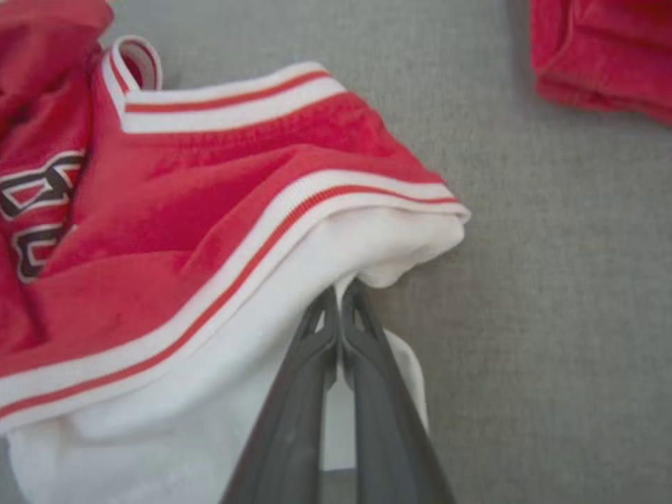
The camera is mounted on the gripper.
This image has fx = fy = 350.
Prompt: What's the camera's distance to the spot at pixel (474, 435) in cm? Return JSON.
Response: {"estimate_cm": 10.0}

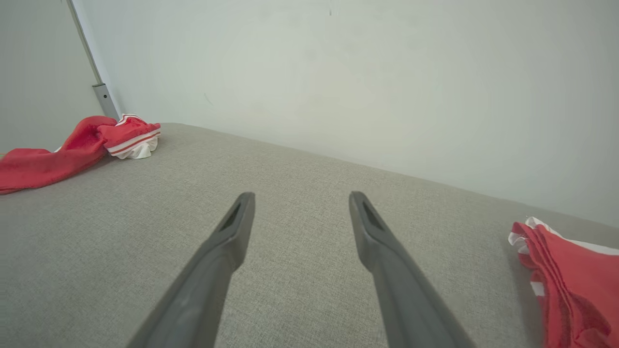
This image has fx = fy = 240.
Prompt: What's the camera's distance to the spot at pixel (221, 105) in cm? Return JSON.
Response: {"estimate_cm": 69.4}

